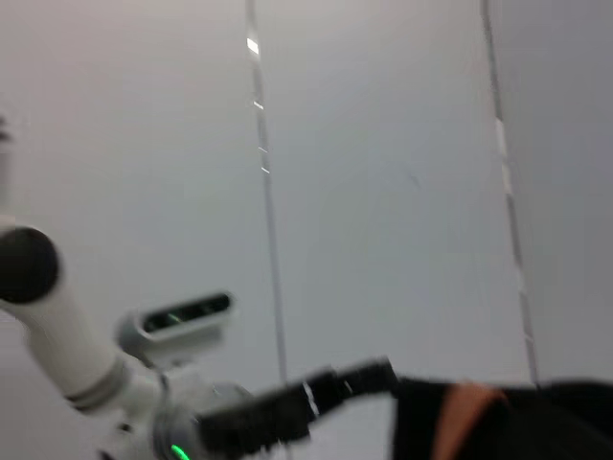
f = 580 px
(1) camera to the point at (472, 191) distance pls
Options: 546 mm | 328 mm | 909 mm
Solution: 909 mm
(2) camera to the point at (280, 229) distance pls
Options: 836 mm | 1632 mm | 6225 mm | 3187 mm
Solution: 836 mm
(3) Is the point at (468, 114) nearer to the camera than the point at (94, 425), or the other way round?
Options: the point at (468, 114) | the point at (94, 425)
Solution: the point at (94, 425)
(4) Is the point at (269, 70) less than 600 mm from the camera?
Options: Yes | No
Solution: No
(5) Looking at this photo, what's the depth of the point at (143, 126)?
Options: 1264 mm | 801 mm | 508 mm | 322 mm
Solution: 801 mm
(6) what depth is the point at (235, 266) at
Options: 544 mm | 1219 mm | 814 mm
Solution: 814 mm
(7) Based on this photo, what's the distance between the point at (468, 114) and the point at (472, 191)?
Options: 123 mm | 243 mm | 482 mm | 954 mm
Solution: 123 mm
